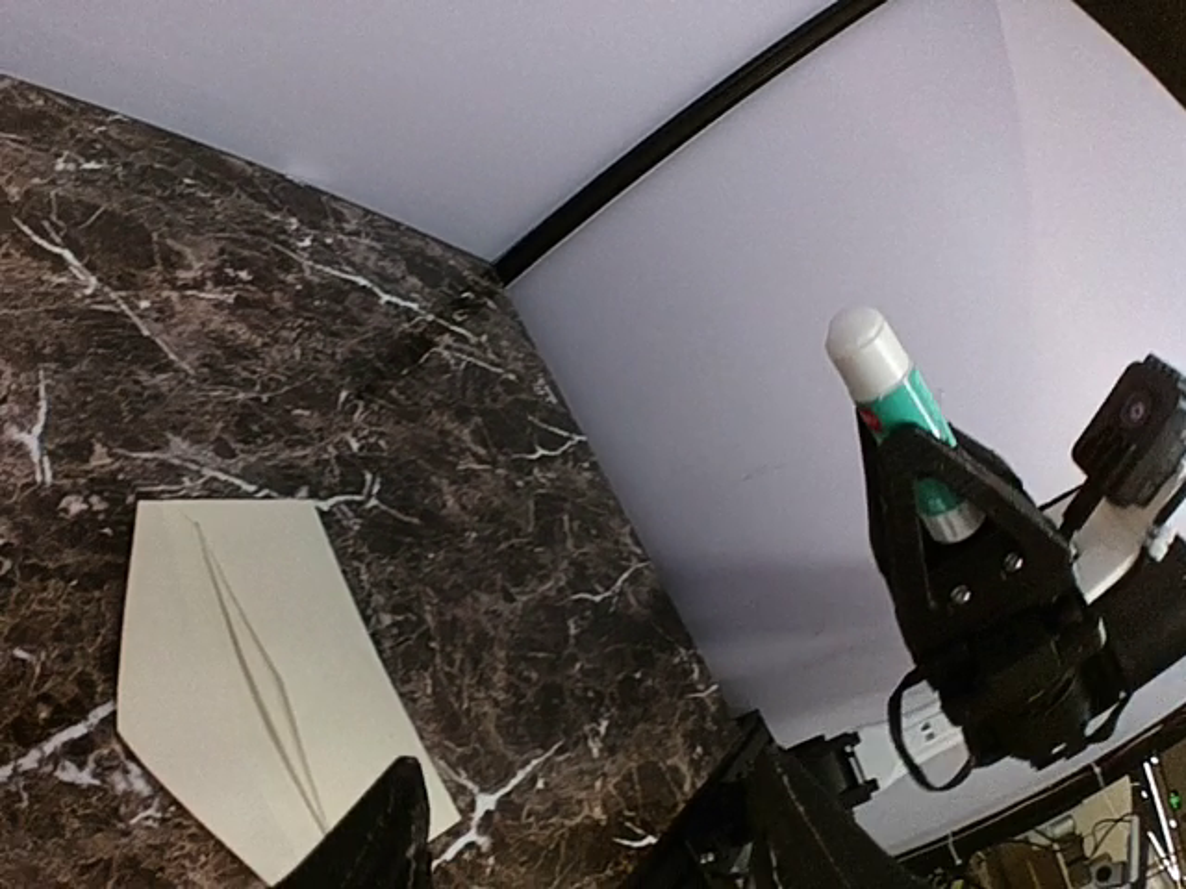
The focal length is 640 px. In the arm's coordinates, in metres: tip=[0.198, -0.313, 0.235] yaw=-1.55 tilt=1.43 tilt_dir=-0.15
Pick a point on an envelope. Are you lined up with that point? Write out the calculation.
Envelope: pixel (256, 702)
Going straight down, the gripper lands at: (166, 874)
Error right in the image ≈ 0.017 m
Error up in the image ≈ 0.102 m
Image right, in the arm's axes = (cos(yaw), sin(yaw)) = (cos(-1.55), sin(-1.55)) = (0.021, -1.000)
Image up, in the arm's axes = (-sin(yaw), cos(yaw)) = (1.000, 0.021)
Move = error right · image right + error up · image up = 0.017 · (0.021, -1.000) + 0.102 · (1.000, 0.021) = (0.102, -0.015) m
Target = tip + move = (0.198, -0.313) + (0.102, -0.015) = (0.300, -0.328) m
Distance to move = √(0.102² + (-0.015)²) = 0.103 m
Lined up (within 0.02 m)? 0.103 ≥ 0.02, so no
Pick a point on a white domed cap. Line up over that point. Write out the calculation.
White domed cap: pixel (866, 352)
Going straight down, the gripper lands at: (166, 874)
Error right in the image ≈ 0.048 m
Error up in the image ≈ 0.120 m
Image right, in the arm's axes = (cos(yaw), sin(yaw)) = (cos(-1.55), sin(-1.55)) = (0.021, -1.000)
Image up, in the arm's axes = (-sin(yaw), cos(yaw)) = (1.000, 0.021)
Move = error right · image right + error up · image up = 0.048 · (0.021, -1.000) + 0.120 · (1.000, 0.021) = (0.121, -0.045) m
Target = tip + move = (0.198, -0.313) + (0.121, -0.045) = (0.319, -0.358) m
Distance to move = √(0.121² + (-0.045)²) = 0.129 m
Lined up before moving (within 0.02 m)? 0.129 ≥ 0.02, so no
